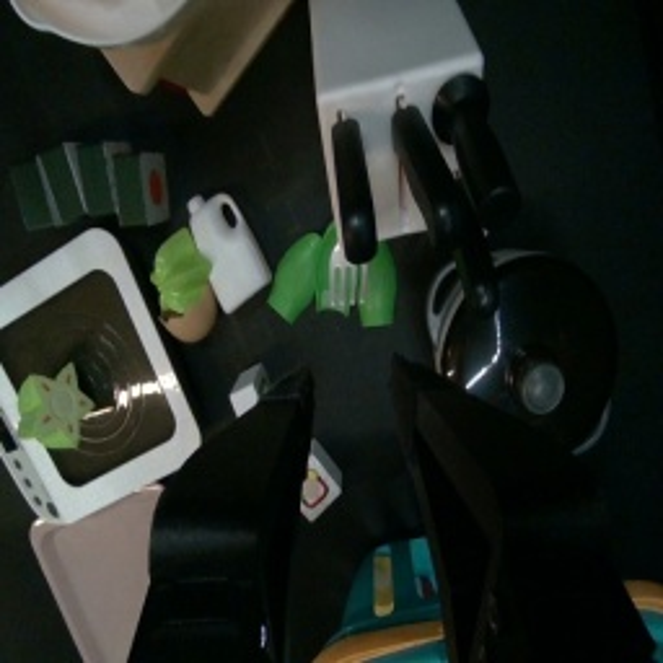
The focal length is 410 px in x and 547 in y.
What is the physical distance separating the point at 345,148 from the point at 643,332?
0.303m

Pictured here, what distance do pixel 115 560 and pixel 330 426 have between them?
225 millimetres

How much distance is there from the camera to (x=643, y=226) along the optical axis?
0.302 meters

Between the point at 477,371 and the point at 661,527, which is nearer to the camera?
the point at 477,371

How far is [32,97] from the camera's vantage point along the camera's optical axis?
0.957 feet

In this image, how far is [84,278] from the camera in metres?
0.288

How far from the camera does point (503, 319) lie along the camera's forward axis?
0.800 ft

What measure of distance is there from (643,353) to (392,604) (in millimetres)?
249

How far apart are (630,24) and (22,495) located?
0.550 meters

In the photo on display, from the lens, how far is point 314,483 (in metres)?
0.327

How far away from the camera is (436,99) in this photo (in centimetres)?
15.6

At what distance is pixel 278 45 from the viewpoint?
275mm

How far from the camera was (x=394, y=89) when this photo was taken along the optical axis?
0.503 ft

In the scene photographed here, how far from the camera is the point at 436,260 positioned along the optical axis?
0.305 metres

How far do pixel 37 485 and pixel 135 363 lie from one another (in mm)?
123

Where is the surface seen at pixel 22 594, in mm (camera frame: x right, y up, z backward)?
(-291, -185, -380)

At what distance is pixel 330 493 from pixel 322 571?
0.077m

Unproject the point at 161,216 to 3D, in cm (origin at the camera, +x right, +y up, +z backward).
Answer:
(-11.8, 6.1, -28.3)

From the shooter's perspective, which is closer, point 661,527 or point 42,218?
point 42,218

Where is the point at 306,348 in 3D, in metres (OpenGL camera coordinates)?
(-0.019, -0.009, -0.325)

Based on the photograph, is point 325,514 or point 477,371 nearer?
point 477,371
